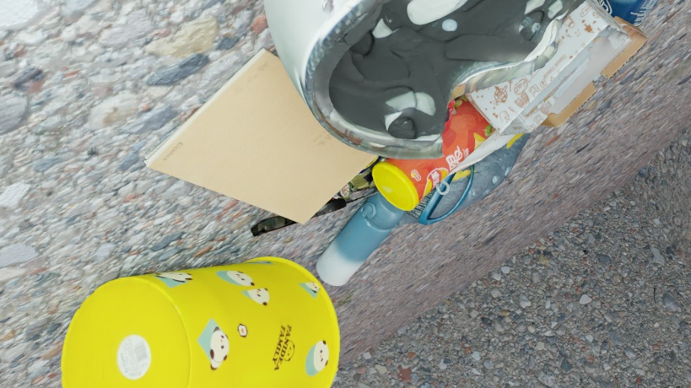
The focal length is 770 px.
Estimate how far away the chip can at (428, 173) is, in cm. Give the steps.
Edge pixels: (382, 196), (476, 109)
True span parallel to the image plane ≈ 16.6 cm
Span in pixels = √((476 - 382)² + (196 - 109)²) = 128 px
Depth = focal length · true span / span in pixels = 770 · 16.6 / 128 = 99.9 cm
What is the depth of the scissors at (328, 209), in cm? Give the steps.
Edge pixels: (251, 231), (375, 191)
True span parallel to the image plane ≈ 17.5 cm
Span in pixels = √((375 - 251)² + (231 - 191)²) = 130 px
Depth = focal length · true span / span in pixels = 770 · 17.5 / 130 = 103.7 cm
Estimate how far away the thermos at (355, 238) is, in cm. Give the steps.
Edge pixels: (389, 202), (323, 281)
True span parallel to the image plane ≈ 16.6 cm
Span in pixels = √((389 - 323)² + (281 - 202)²) = 103 px
Depth = focal length · true span / span in pixels = 770 · 16.6 / 103 = 124.1 cm
